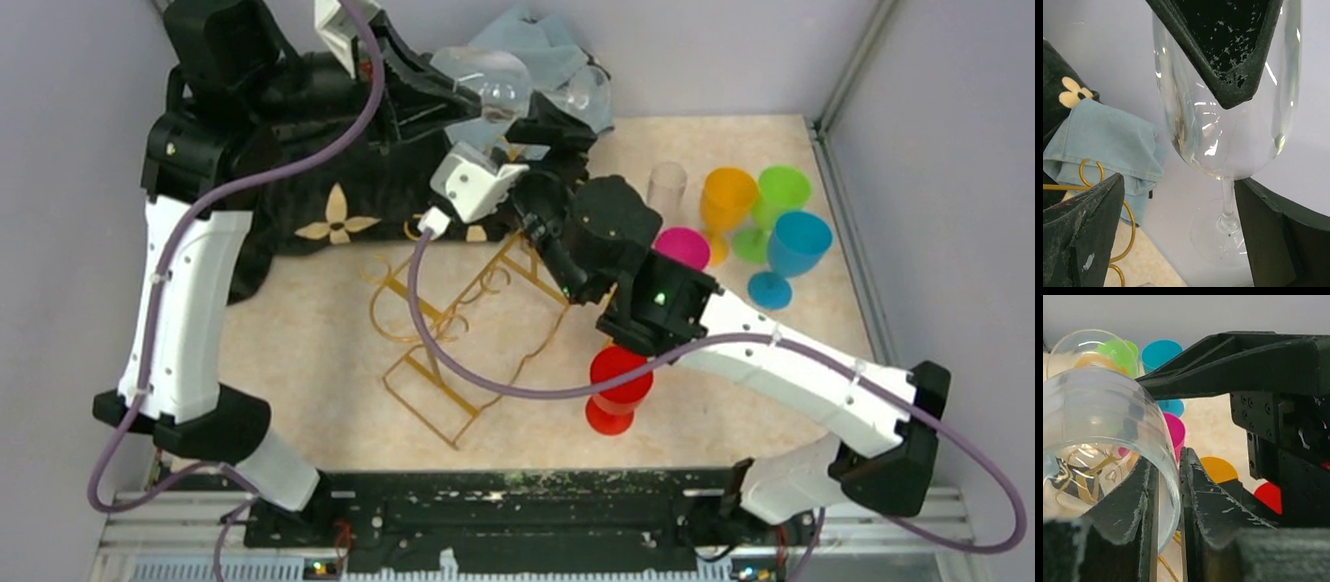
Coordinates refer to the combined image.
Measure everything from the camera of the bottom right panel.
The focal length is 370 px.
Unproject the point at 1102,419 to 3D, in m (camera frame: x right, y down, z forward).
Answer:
(-0.031, -0.007, 0.134)

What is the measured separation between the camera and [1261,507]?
9.21 inches

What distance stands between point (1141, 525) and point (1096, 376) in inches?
3.81

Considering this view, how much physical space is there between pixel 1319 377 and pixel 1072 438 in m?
0.094

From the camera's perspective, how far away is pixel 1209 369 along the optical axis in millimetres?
174

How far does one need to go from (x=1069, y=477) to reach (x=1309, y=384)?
0.359 feet

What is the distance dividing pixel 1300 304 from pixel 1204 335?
0.237 m

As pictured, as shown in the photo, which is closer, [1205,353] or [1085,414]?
[1085,414]

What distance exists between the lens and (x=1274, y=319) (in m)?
0.850

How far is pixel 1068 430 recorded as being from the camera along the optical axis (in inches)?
4.92

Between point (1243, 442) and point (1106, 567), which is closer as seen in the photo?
point (1106, 567)

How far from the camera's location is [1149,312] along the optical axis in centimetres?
87.7

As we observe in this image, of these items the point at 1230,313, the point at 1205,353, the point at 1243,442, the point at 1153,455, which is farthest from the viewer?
the point at 1230,313

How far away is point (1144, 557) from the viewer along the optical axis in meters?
0.088

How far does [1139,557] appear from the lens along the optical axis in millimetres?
77

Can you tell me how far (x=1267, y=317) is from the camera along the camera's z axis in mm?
847

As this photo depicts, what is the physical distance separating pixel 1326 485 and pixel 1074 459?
11.5cm

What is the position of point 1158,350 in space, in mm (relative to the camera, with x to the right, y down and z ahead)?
(-57, -177, 732)

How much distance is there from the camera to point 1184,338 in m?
0.932

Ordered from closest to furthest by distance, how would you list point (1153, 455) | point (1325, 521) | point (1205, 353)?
1. point (1153, 455)
2. point (1325, 521)
3. point (1205, 353)

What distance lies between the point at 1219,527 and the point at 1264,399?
13.7 centimetres

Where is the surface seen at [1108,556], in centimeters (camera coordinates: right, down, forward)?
(-1.0, 1.5, 4.6)

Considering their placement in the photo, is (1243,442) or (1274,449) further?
(1243,442)
